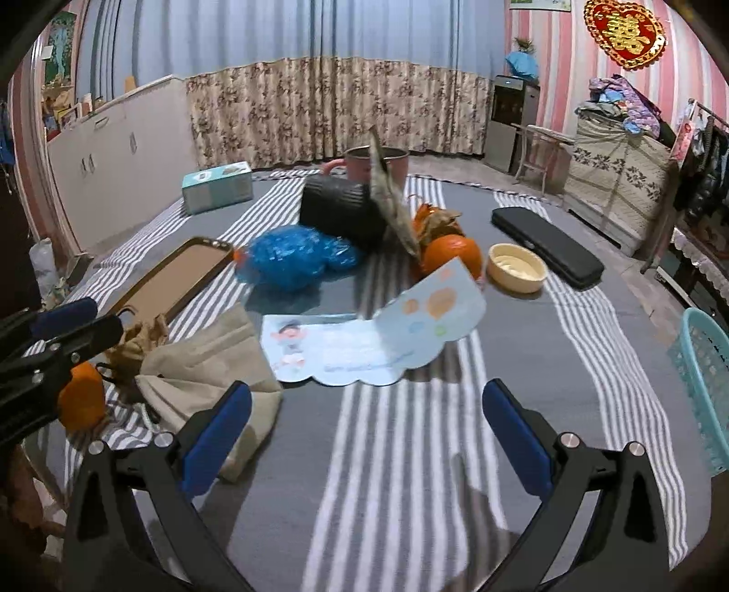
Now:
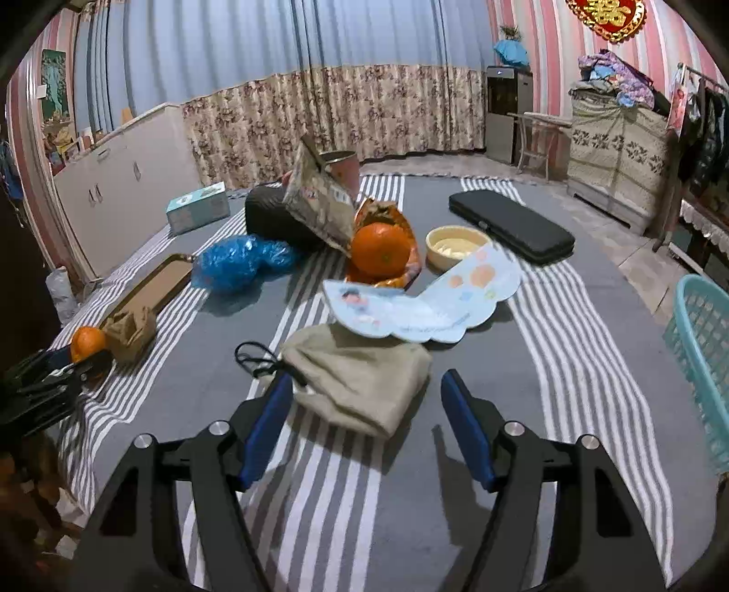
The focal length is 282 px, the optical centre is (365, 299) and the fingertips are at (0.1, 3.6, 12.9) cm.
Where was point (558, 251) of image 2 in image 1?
[593, 277]
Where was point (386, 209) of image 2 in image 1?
[453, 219]
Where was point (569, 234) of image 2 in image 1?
[599, 262]
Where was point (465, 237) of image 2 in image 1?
[518, 256]
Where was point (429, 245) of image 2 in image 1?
[494, 261]
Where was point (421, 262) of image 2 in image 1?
[483, 276]
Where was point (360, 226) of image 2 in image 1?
[428, 233]
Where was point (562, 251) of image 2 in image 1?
[595, 277]
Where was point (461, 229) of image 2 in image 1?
[515, 247]
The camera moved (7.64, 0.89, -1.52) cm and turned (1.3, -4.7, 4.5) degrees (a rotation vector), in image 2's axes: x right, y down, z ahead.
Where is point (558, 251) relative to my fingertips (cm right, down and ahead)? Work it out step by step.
Match in image 1: (593, 277)
Lens distortion: too large to triangulate
Depth ≈ 23.1 cm
Right of the camera ≈ 19.4 cm
Down from the camera ≈ -4.8 cm
From the fingertips = (right, down, depth) - fingertips = (19.4, -4.8, 23.1) - (0.1, 3.6, 12.9) = (19.3, -8.4, 10.2) cm
Between the fingers? no
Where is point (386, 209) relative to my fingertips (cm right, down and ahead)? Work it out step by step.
Match in image 1: (453, 219)
Lens distortion: small
With the camera's turn undone = (453, 219) rotated by (-1.3, 4.7, -4.5) degrees = (472, 216)
Parallax in x = 472 - 386 = 86 px
Pixels from centre = 472 - 365 = 107 px
Depth = (focal length * move right - pixels from centre * move ahead) / parallax = (282 * 7.64 - 107 * (-1.52)) / 86 = (2154.48 - (-162.64)) / 86 = 2317.12 / 86 = 26.9 cm
Right of the camera ≈ 2.1 cm
Down from the camera ≈ -8.9 cm
From the fingertips = (right, down, depth) - fingertips = (2.1, -8.9, 26.9) - (0.1, 3.6, 12.9) = (2.0, -12.5, 14.0) cm
Between the fingers? no
